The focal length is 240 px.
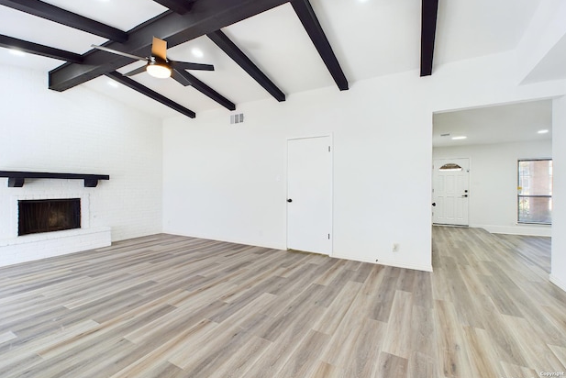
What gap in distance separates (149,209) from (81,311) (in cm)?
414

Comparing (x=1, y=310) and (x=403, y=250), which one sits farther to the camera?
(x=403, y=250)

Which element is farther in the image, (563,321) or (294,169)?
(294,169)

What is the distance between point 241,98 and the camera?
504 centimetres

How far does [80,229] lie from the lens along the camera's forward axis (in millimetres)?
4941

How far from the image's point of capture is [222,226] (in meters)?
5.59

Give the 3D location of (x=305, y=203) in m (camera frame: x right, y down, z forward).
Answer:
(0.42, 0.27, 4.61)

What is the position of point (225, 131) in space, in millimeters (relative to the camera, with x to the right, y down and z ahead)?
(-1308, -1303, 5501)

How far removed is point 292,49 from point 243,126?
2.15 metres

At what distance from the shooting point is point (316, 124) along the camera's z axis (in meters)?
4.44

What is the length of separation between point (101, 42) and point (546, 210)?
1053cm

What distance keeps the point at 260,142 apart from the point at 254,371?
13.2 feet

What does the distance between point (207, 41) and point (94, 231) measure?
4.31 meters

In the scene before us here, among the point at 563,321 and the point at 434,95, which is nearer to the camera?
the point at 563,321

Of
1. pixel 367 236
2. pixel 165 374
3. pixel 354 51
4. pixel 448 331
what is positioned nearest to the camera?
pixel 165 374

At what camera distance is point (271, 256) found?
14.3 feet

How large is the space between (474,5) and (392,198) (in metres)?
2.47

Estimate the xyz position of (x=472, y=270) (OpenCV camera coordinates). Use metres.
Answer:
(2.84, 1.21, 3.60)

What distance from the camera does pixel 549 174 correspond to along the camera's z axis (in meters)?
6.39

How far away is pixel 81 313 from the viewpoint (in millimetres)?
2441

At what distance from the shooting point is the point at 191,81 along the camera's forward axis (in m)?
3.94

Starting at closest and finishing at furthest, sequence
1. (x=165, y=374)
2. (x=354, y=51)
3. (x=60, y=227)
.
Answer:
(x=165, y=374) < (x=354, y=51) < (x=60, y=227)

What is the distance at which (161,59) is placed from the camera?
2812 millimetres
